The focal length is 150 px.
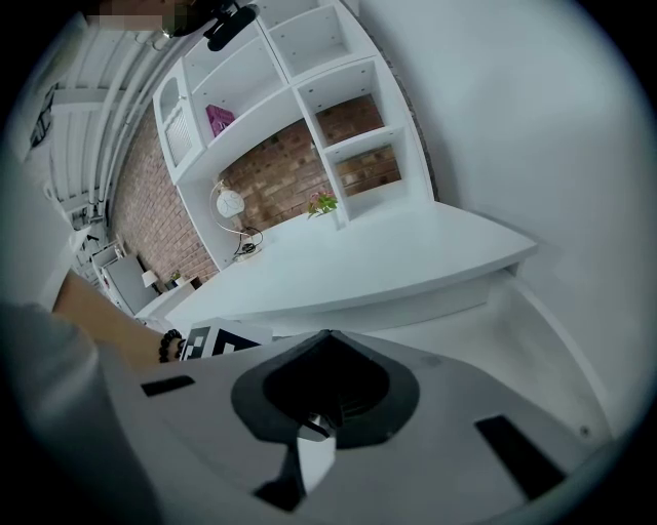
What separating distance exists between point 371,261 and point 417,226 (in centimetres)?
15.8

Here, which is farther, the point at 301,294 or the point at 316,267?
the point at 316,267

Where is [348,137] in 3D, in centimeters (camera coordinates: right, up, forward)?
(7.7, 58.3, 64.6)

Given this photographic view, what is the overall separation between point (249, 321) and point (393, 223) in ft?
1.334

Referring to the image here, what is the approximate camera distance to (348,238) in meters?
0.407

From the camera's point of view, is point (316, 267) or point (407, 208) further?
point (407, 208)

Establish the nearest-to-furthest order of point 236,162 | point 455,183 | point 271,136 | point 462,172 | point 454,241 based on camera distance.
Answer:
point 454,241 < point 462,172 < point 455,183 < point 271,136 < point 236,162

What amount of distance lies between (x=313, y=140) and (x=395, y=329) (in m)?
0.860

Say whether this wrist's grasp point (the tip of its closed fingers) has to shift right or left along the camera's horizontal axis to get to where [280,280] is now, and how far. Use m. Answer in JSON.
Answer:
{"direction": "left", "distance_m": 0.106}

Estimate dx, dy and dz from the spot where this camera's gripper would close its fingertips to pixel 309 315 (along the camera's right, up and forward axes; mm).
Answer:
(-34, -50, 151)

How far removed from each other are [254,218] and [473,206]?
112.3cm

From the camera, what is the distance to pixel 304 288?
0.256 meters

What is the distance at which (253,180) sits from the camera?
2.619 feet

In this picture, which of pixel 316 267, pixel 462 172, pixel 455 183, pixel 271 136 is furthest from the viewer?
pixel 271 136

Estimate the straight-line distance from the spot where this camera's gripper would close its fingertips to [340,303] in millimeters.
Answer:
92

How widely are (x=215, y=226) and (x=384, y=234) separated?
88.0cm

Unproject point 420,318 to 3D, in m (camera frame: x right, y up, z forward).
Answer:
(0.159, -0.112, 0.248)

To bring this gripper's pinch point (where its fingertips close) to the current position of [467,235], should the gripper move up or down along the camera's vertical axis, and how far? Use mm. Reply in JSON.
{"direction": "up", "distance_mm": 88}

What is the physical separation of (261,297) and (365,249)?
228 mm

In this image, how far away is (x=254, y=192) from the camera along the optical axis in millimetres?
829

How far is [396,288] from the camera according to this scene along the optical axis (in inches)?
6.84

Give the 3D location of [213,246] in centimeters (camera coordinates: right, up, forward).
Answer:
(-64.1, 5.4, 70.6)

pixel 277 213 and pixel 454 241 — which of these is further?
pixel 277 213

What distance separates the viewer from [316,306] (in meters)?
0.206

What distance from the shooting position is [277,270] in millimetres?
391

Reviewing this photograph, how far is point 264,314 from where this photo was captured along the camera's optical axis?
0.235 meters

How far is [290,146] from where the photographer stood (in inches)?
27.33
